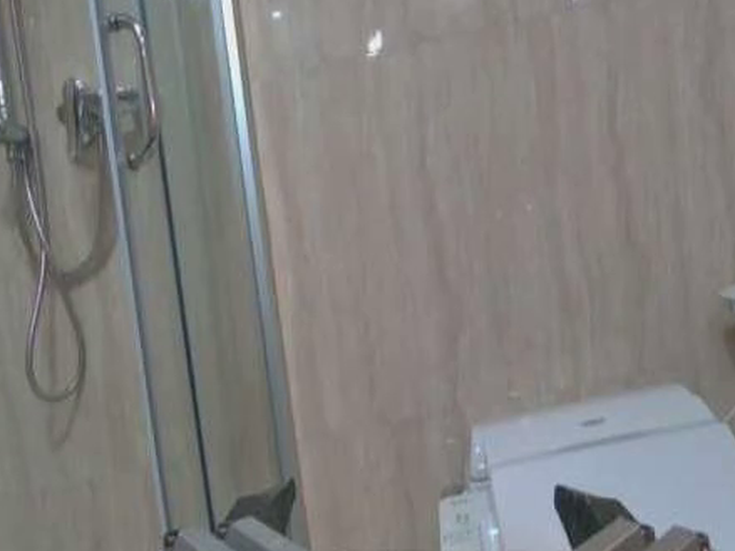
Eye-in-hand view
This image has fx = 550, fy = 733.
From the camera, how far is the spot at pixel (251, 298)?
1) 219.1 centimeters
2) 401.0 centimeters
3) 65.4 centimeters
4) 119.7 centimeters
4
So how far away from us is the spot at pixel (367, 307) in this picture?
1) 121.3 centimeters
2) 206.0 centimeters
1
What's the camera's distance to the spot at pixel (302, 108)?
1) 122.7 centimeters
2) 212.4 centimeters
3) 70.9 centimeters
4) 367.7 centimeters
1
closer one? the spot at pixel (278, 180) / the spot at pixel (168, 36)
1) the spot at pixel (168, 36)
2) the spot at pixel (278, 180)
1
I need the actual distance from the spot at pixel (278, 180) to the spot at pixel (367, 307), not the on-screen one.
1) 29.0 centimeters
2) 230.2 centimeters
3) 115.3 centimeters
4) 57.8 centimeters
1
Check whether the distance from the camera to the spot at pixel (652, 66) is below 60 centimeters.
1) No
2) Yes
1
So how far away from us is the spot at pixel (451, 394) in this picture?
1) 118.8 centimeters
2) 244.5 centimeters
1
